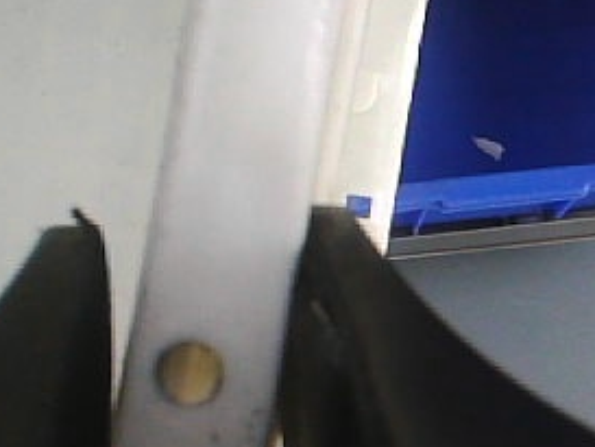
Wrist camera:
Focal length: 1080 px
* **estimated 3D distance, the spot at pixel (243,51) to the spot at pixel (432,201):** 79 centimeters
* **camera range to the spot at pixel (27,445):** 8 centimeters
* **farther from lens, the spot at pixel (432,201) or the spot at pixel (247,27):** The spot at pixel (432,201)
